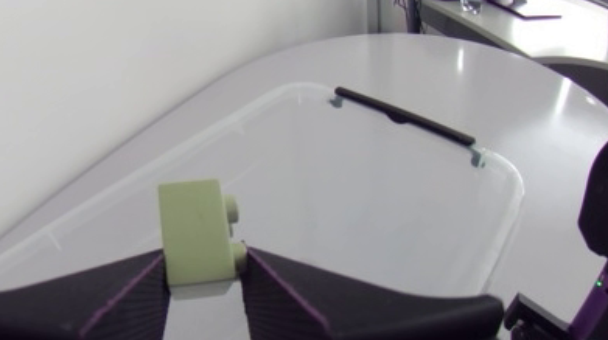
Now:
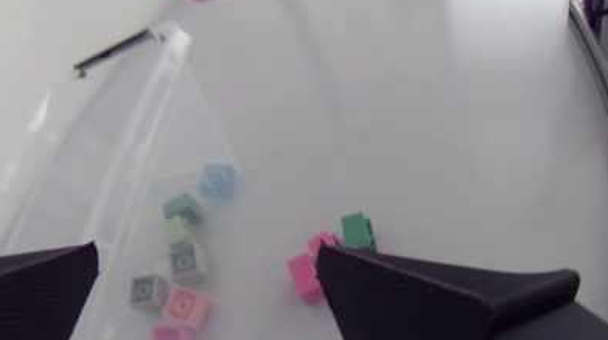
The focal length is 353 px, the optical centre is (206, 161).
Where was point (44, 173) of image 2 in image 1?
[60, 191]
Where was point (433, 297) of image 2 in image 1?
on the gripper
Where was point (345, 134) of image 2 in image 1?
hidden
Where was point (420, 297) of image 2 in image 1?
on the gripper
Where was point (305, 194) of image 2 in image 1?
out of view
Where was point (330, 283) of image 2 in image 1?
on the gripper
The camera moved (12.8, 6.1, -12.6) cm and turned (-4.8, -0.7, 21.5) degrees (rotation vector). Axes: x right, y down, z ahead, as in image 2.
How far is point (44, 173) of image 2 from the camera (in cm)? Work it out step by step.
Match in image 1: (60, 191)
Lens distortion: too large to triangulate
Depth by eye ≈ 66.5 cm
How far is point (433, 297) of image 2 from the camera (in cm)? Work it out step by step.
Match in image 1: it moves with the camera, so can't triangulate
Depth by eye ≈ 4.8 cm
